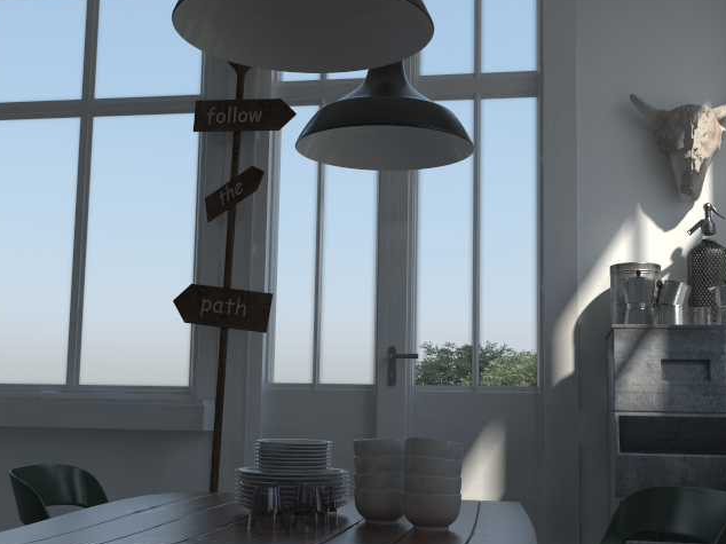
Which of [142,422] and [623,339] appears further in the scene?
[142,422]

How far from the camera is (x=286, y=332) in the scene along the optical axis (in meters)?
4.65

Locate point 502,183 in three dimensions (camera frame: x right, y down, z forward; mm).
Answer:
(624, -395, 4550)

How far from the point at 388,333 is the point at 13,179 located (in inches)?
80.7

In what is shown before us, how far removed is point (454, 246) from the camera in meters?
4.55

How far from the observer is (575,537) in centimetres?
421

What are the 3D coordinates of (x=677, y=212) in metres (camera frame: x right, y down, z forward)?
(1.34, -0.25, 4.32)

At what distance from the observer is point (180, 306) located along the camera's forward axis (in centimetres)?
445

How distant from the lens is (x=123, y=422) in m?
4.50

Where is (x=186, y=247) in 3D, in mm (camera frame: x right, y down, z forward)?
(-834, -113, 4798)

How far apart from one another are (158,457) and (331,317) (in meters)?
1.01

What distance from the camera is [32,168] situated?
501cm

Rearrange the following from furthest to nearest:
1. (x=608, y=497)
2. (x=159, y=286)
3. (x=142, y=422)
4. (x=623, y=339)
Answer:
1. (x=159, y=286)
2. (x=142, y=422)
3. (x=608, y=497)
4. (x=623, y=339)

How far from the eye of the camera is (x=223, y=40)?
9.01ft

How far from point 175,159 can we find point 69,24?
0.92m

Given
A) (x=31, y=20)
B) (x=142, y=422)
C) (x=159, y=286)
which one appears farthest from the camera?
(x=31, y=20)

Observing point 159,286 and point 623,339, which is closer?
point 623,339

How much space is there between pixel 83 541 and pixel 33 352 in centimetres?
298

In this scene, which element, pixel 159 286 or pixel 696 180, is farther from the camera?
pixel 159 286

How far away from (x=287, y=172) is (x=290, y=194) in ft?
0.34

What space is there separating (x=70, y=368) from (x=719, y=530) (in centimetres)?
315

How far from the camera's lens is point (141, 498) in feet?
9.69

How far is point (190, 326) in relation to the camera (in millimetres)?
4742
